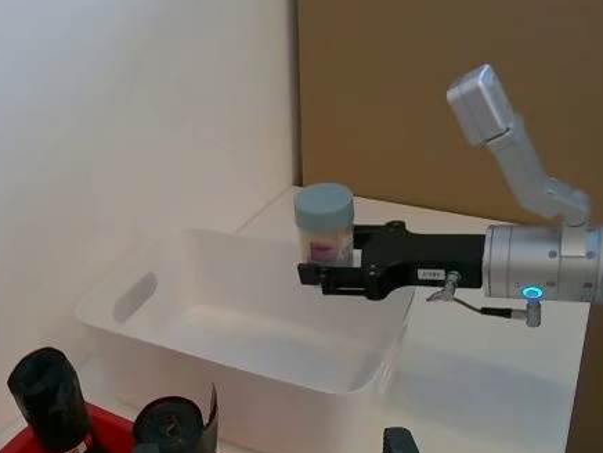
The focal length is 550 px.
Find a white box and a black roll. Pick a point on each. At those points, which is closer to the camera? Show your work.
White box: at (202, 309), depth ≈ 68.9 cm
Black roll: at (43, 383), depth ≈ 37.8 cm
Depths: 37.8 < 68.9
Closer to the camera: black roll
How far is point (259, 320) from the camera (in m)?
0.66
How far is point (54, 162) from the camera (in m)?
0.54
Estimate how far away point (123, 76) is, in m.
0.59
